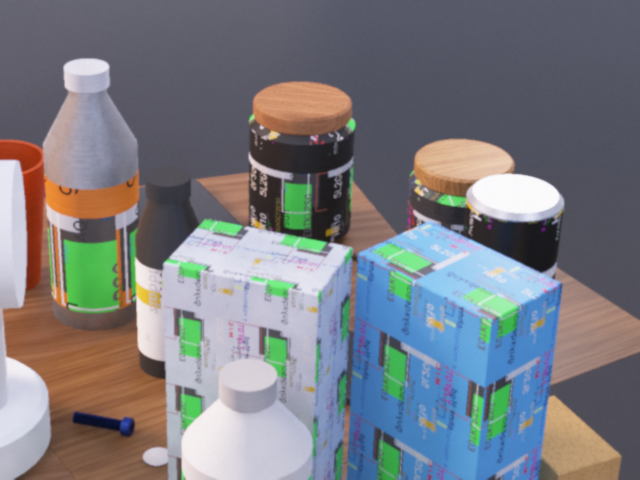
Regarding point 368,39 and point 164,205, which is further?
point 368,39

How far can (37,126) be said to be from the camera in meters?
3.16

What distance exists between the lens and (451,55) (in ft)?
11.86

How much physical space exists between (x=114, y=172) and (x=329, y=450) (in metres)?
0.26

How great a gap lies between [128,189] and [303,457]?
31.9 cm

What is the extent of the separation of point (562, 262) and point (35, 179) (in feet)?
5.81

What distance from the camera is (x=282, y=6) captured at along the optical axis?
3.90m

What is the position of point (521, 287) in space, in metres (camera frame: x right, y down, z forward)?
(0.109, 0.026, 0.787)

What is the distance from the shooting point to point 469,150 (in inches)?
43.77

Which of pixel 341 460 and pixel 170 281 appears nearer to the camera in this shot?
pixel 170 281

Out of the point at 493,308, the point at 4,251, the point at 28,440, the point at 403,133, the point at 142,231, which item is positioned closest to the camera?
the point at 493,308

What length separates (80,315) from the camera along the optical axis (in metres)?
1.04

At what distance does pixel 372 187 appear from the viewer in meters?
2.95

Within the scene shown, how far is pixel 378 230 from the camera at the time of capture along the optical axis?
47.20 inches

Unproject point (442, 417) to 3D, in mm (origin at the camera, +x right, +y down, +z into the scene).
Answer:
(68, 98, 808)

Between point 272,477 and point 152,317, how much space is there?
0.26 meters

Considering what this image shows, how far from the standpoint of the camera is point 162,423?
37.44 inches

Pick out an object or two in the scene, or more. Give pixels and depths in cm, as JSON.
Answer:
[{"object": "bottle", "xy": [91, 204], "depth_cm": 100.1}, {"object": "bolt", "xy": [106, 423], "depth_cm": 93.5}]
